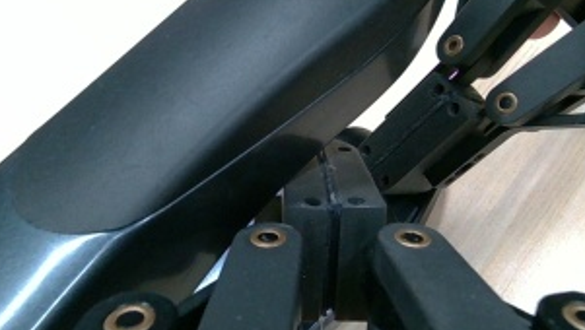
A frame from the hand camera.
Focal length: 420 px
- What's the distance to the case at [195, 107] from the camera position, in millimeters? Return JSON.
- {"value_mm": 63}
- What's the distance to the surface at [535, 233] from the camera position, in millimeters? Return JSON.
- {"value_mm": 144}
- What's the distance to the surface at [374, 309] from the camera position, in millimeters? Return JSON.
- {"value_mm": 80}
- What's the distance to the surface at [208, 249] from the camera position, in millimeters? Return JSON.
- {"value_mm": 70}
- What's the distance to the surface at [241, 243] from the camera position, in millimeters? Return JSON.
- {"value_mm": 69}
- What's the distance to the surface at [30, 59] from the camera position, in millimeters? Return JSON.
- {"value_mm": 240}
